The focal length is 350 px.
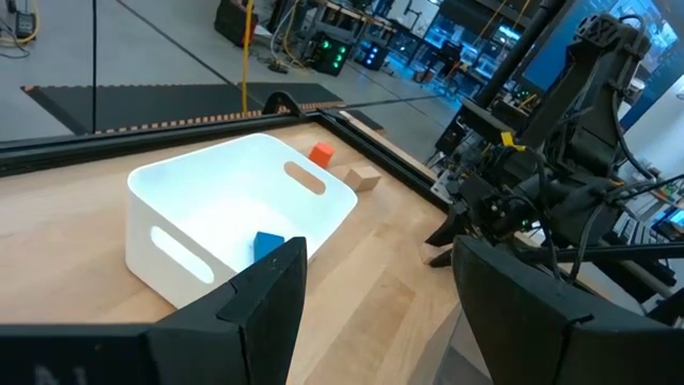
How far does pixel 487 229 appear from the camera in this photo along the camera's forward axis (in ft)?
1.557

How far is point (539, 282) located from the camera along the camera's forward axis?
2.84 inches

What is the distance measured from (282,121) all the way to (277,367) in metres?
0.580

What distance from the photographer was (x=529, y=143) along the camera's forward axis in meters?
0.603

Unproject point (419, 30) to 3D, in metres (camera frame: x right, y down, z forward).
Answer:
(1.010, -2.234, 4.657)

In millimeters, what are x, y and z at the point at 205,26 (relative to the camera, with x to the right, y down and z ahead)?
(-1516, -1848, 3745)

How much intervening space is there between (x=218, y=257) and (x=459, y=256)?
0.172 meters

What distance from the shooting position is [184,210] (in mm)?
332

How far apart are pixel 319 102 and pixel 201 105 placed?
1.374 meters

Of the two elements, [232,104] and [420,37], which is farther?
[420,37]

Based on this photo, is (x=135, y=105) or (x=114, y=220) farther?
(x=135, y=105)

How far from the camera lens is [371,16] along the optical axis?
4609 mm

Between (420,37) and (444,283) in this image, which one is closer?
(444,283)

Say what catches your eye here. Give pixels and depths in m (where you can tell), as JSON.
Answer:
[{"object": "white bin", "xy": [241, 214], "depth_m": 0.387}, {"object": "blue block", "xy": [270, 245]}]

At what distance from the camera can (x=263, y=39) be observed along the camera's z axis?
151.33 inches

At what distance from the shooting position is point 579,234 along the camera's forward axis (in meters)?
0.397

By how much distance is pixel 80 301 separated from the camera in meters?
0.239

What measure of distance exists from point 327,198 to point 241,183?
0.101 meters
